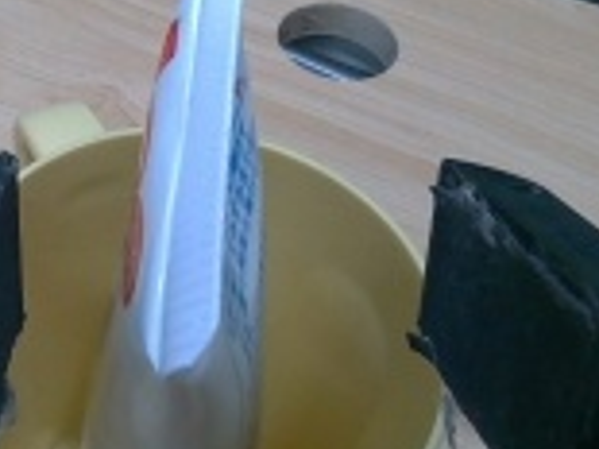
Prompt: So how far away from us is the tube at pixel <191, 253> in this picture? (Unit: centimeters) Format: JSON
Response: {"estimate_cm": 7.3}

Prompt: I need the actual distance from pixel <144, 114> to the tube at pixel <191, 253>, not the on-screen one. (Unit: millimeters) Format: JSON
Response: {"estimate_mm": 243}

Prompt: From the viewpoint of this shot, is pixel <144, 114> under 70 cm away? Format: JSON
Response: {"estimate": true}

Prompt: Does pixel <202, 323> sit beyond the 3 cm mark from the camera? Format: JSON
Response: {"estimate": true}

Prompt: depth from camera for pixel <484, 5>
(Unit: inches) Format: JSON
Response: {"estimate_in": 15.0}

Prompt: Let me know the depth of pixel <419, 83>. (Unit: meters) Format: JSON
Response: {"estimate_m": 0.343}

